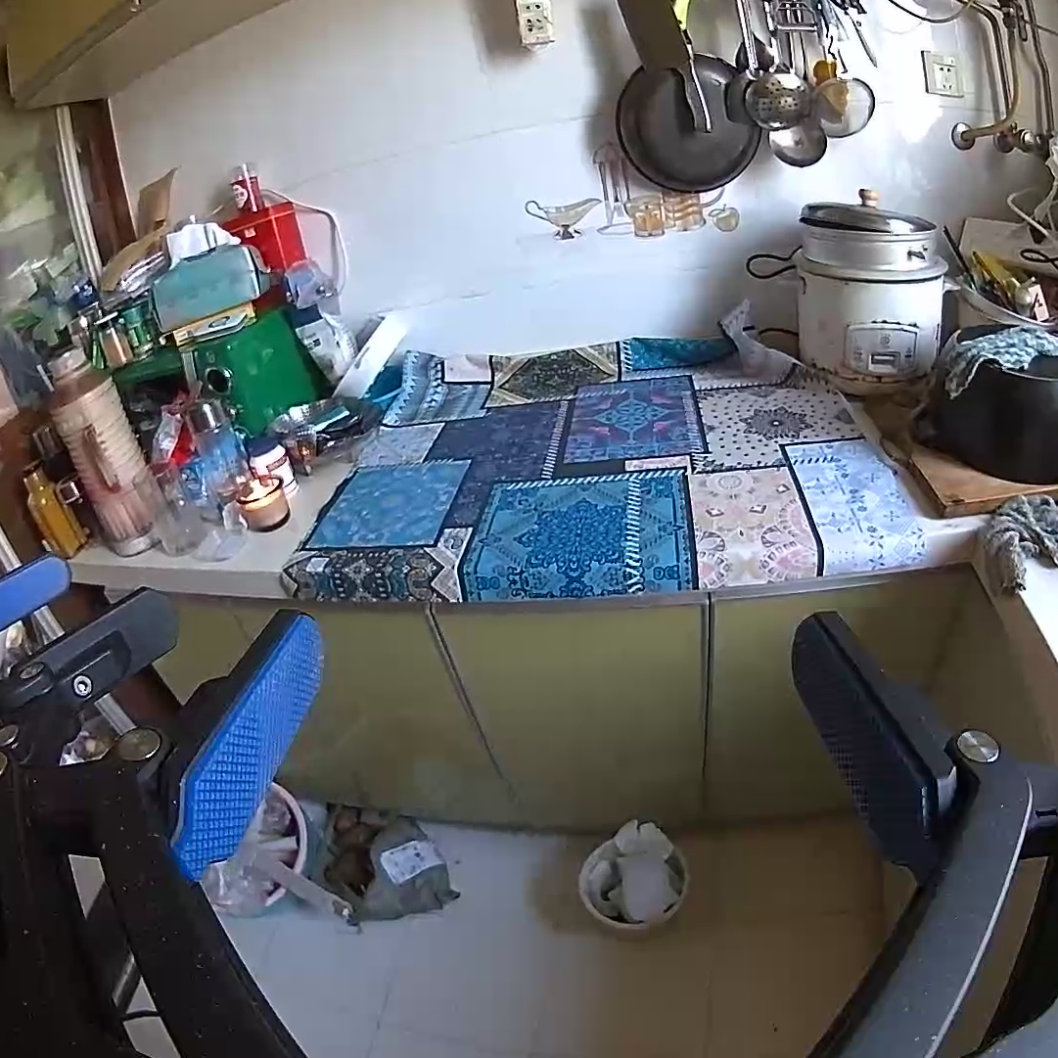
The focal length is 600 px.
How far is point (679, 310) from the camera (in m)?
1.014
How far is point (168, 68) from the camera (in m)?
0.842
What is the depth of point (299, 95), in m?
0.874
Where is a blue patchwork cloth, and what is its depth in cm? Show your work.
Location: (600, 534)
Edges: (470, 541), (692, 529)
Span in the image = √((692 − 470)² + (541 − 529)²) = 222 px
Physical span ≈ 24.7 cm
Distance from the camera = focal length × physical span ÷ span in the image = 600 × 24.7 ÷ 222 = 66.8 cm
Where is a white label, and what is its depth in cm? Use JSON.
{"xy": [404, 861], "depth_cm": 91.3}
